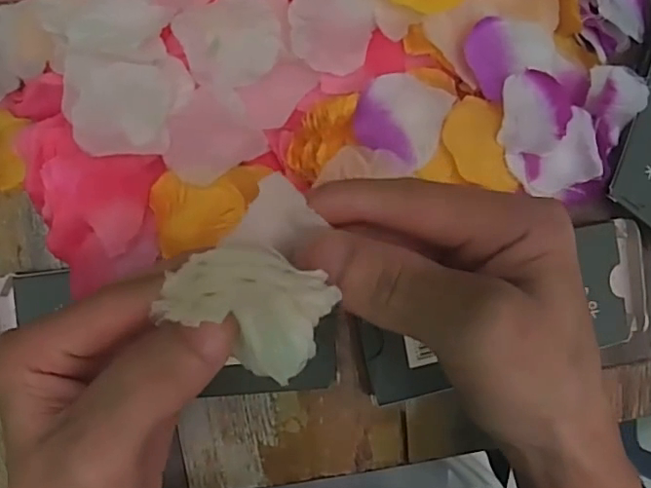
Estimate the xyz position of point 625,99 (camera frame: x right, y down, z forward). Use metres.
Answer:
(0.154, -0.081, 0.277)

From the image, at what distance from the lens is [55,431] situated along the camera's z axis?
0.156 m

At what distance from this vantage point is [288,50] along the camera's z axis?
0.823 feet

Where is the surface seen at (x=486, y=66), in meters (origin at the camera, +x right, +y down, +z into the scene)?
(0.075, -0.085, 0.266)

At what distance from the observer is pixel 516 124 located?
0.879ft

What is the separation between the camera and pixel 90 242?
25.0 centimetres

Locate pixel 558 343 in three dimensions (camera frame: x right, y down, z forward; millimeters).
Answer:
(67, 26, 162)

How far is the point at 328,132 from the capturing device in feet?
0.868

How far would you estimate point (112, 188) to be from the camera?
0.802 feet

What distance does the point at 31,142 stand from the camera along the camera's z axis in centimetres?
25.4

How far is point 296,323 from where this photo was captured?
163mm

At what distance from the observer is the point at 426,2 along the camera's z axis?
25.5cm
